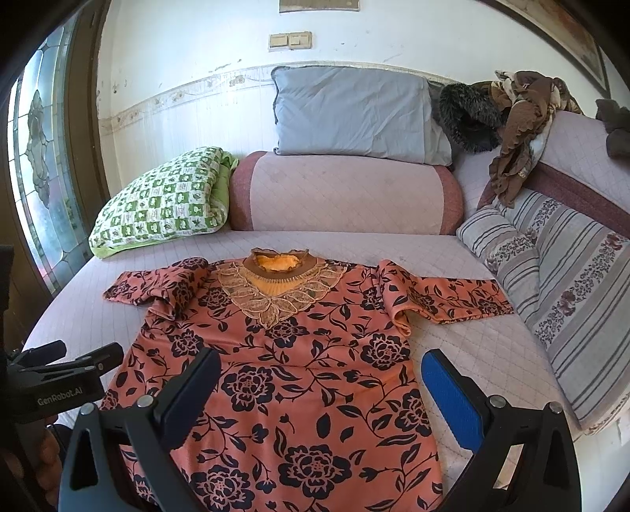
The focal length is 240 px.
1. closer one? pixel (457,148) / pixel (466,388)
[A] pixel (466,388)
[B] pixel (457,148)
A
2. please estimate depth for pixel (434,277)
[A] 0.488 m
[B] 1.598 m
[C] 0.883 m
A
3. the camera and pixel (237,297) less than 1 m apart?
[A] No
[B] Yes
B
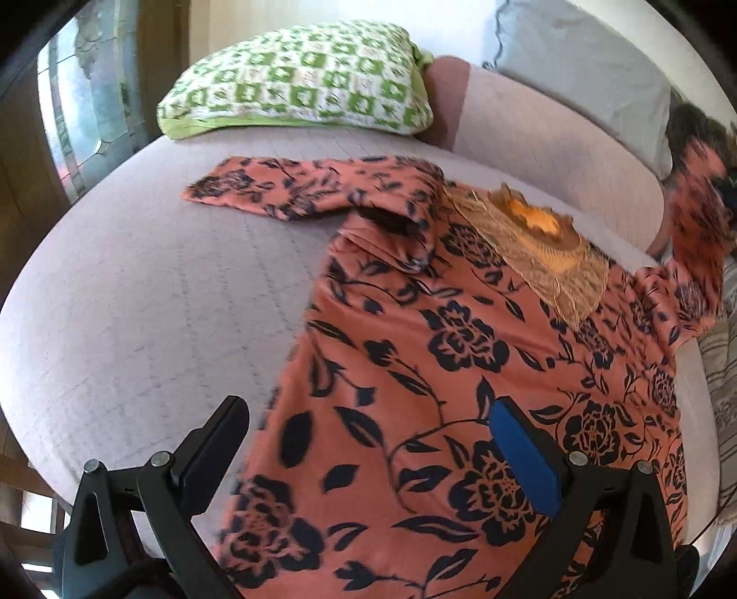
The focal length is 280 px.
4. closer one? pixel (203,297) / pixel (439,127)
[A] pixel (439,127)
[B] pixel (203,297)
B
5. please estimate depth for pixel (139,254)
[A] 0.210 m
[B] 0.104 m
A
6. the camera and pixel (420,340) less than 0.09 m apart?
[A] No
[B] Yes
A
